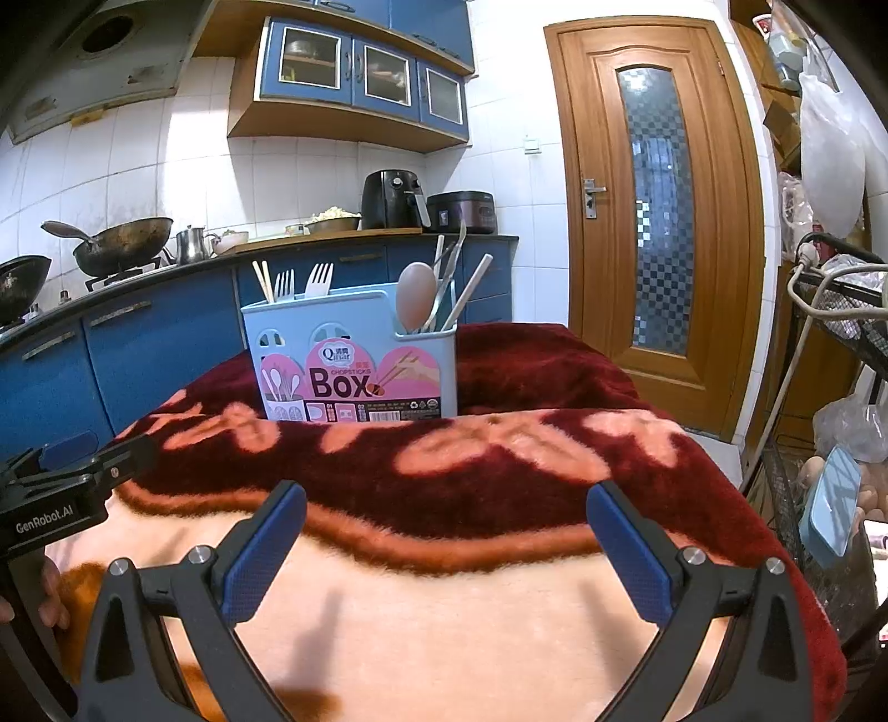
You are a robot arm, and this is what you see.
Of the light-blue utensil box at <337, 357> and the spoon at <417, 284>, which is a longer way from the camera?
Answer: light-blue utensil box
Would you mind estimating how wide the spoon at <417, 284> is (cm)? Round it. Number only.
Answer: 3
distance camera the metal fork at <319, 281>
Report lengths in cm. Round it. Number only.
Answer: 31
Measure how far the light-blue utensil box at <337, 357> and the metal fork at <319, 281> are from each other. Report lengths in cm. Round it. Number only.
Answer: 10
